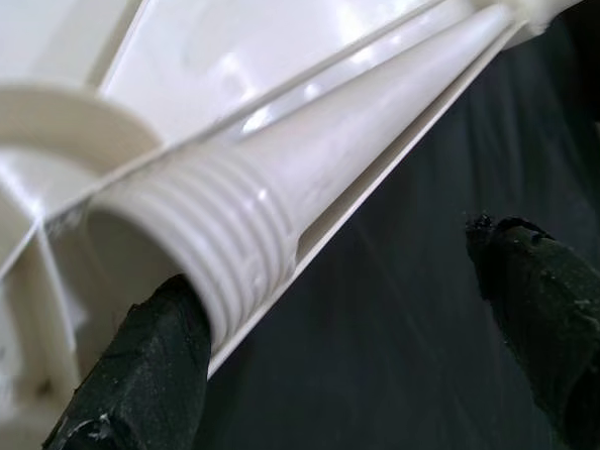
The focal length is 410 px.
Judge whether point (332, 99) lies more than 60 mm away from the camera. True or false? true
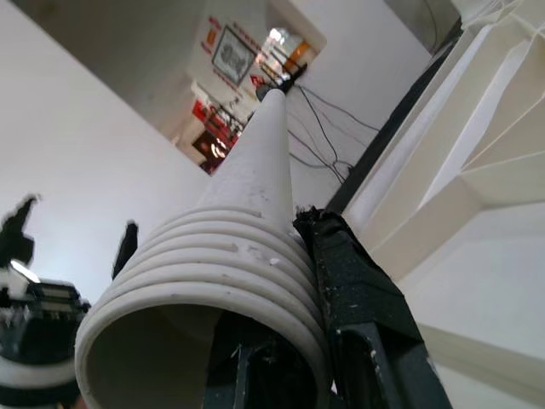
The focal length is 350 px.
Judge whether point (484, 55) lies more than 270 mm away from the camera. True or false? true
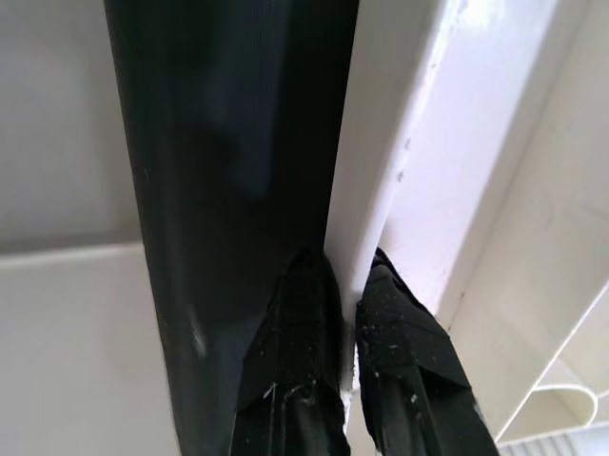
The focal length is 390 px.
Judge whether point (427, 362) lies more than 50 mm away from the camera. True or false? true
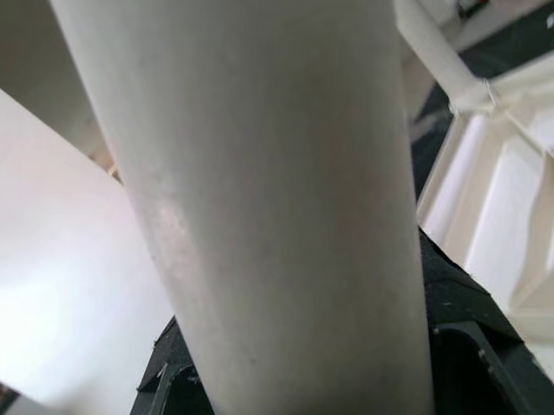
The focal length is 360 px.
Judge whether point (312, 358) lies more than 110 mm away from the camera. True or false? false
